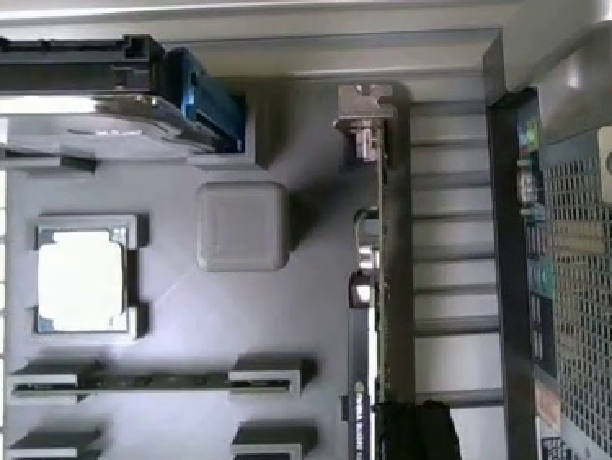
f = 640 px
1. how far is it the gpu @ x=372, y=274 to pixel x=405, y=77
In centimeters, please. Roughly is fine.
Roughly 13 cm.
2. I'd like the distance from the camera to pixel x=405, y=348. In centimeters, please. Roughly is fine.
35 cm.
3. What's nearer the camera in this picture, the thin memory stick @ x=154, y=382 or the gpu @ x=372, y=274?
The gpu is nearer the lens.
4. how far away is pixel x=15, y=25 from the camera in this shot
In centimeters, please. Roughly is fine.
Estimated at 36 cm.
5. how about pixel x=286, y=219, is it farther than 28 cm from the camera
nope
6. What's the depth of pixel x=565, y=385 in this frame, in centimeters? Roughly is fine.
About 28 cm.
